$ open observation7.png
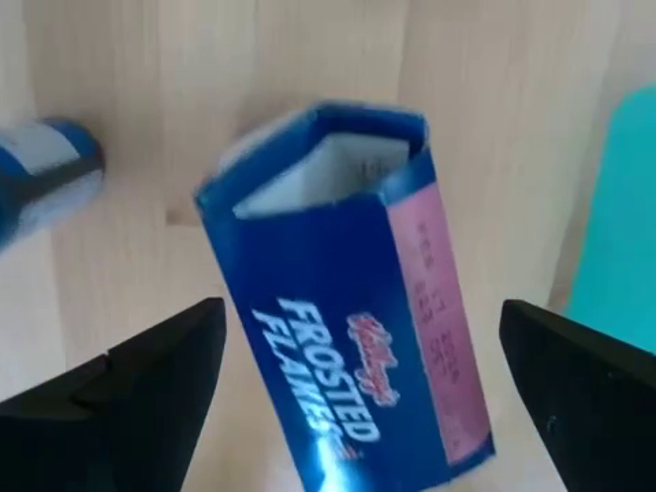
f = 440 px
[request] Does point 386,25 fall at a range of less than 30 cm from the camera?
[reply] yes
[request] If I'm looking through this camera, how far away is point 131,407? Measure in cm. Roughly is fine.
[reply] 7
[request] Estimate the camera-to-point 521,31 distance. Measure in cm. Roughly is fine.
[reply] 18
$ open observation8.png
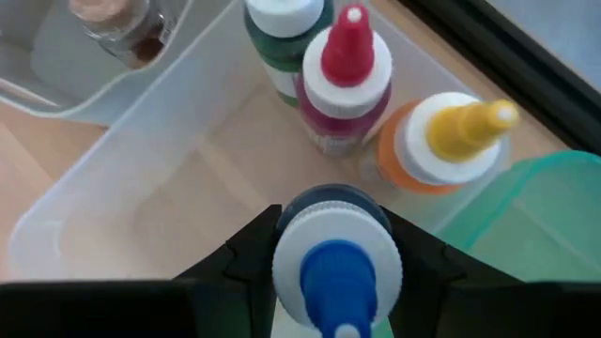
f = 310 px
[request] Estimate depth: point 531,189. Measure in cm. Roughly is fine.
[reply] 17
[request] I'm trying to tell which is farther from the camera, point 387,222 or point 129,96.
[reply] point 129,96
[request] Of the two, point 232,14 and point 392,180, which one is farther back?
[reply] point 232,14
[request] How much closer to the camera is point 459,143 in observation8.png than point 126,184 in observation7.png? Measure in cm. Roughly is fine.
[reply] 10
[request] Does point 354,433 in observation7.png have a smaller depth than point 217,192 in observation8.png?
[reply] yes
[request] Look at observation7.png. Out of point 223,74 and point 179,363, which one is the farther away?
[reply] point 223,74
